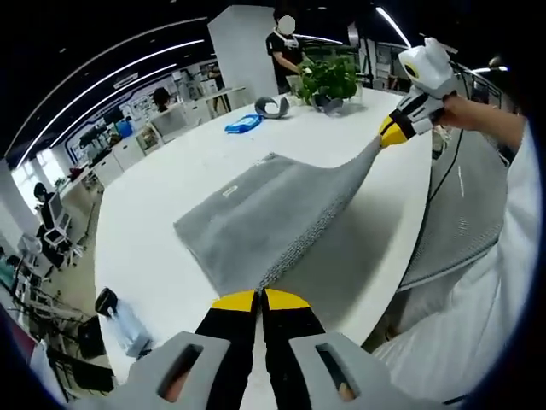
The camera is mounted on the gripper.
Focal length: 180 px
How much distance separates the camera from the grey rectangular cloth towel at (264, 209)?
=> 13.5in
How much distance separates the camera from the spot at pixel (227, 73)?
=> 115.6in
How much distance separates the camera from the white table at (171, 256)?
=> 12.7in
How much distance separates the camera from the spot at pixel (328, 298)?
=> 8.7in
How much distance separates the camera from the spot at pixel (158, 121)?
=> 67.7in
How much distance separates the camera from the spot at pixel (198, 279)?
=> 10.9in
